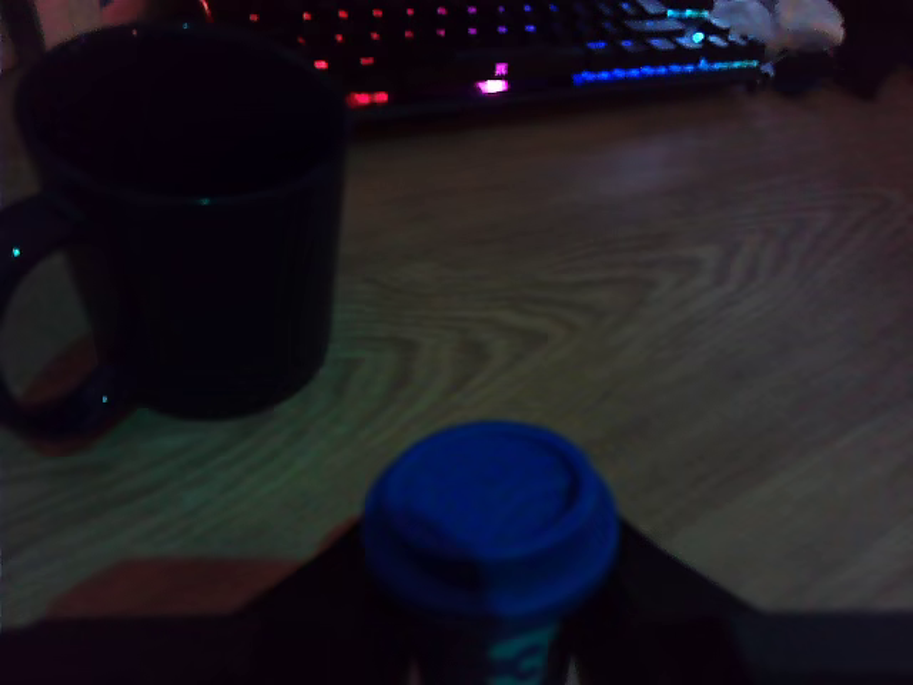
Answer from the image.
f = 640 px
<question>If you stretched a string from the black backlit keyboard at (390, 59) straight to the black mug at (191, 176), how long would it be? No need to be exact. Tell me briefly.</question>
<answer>They're about 0.14 meters apart.</answer>
